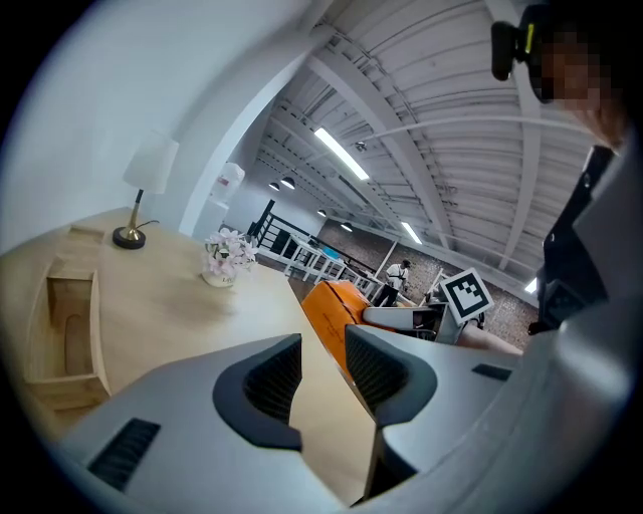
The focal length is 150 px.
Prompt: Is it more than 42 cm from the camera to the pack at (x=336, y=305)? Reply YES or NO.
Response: NO.

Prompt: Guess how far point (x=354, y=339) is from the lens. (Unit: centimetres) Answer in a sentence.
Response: The depth of point (x=354, y=339) is 9.6 cm.

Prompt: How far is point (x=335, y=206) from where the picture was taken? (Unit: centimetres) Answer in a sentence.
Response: Measured from the camera, point (x=335, y=206) is 492.8 cm away.

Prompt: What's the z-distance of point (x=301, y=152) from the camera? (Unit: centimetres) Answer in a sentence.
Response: Along the camera's viewing axis, point (x=301, y=152) is 386.8 cm out.

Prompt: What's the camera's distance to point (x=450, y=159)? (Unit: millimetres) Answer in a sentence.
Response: The range from the camera to point (x=450, y=159) is 1588 mm.

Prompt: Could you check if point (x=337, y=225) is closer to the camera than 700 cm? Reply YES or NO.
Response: YES.

